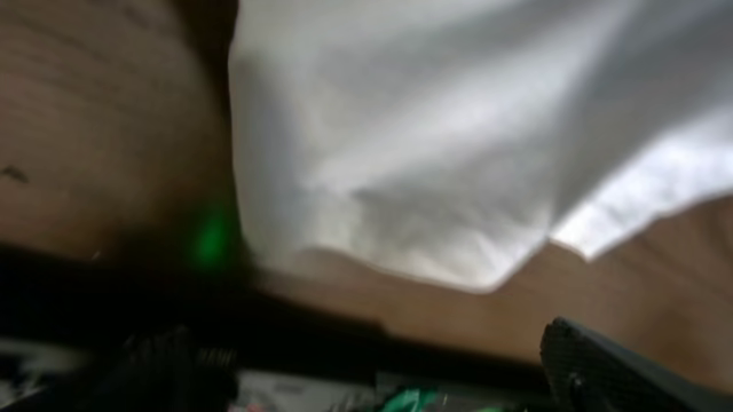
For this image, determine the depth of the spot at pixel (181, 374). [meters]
~0.091 meters.

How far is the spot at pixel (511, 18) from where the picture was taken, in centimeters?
~8.6 centimeters.

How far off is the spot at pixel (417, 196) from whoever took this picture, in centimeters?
~12.8 centimeters.

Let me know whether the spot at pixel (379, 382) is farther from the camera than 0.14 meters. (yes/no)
Yes.

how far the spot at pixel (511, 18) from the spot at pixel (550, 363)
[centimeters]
~8.5 centimeters.

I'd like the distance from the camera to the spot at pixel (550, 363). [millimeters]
~93 millimeters.

